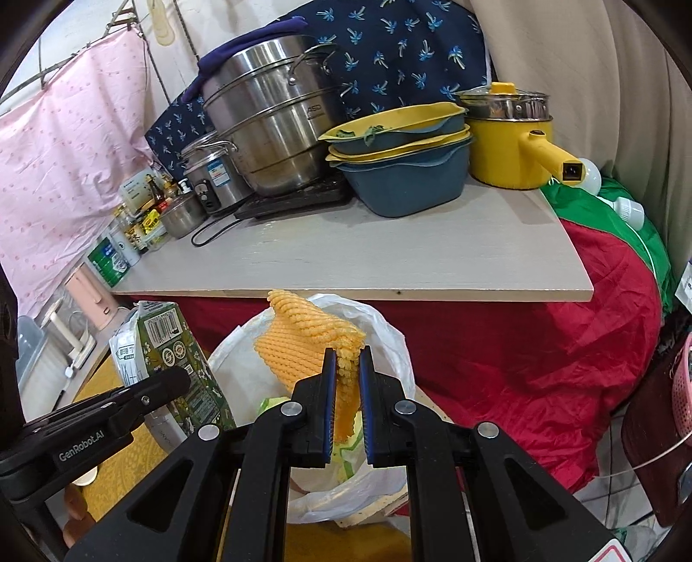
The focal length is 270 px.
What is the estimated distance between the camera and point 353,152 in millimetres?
318

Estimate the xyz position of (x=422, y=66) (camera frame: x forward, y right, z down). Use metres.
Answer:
(0.453, 0.178, -0.532)

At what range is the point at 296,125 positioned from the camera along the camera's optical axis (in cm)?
41.4

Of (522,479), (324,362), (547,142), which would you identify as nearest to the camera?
(522,479)

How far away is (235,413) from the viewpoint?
30.5cm

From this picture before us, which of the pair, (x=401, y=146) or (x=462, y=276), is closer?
(x=462, y=276)

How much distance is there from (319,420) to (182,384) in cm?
11.0

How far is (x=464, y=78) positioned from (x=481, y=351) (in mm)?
586

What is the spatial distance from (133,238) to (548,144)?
4.373 feet

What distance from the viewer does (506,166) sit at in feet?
1.100

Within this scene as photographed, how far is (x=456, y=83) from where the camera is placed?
431 mm

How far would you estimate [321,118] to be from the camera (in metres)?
0.430

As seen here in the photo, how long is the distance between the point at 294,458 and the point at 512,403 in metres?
0.630

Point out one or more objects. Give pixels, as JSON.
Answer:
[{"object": "orange foam net sleeve", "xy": [311, 342]}]

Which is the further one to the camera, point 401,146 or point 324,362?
point 401,146

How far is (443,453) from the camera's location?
58mm

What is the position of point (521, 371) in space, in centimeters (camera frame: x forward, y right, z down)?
(44.1, 35.1, 16.4)

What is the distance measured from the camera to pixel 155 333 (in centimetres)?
13.5
